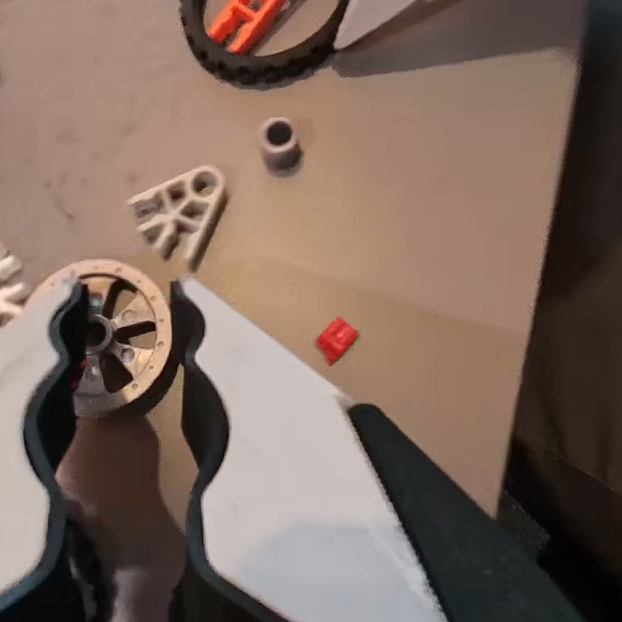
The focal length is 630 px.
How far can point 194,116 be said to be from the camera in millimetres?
161

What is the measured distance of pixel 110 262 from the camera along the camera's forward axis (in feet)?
0.476

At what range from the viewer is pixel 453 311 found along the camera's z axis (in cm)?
15.1

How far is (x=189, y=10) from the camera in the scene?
0.160 meters

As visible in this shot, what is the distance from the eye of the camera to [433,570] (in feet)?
0.247

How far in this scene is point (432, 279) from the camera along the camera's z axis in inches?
6.00

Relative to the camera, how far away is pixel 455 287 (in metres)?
0.152

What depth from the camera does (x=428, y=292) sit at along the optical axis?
15.2cm
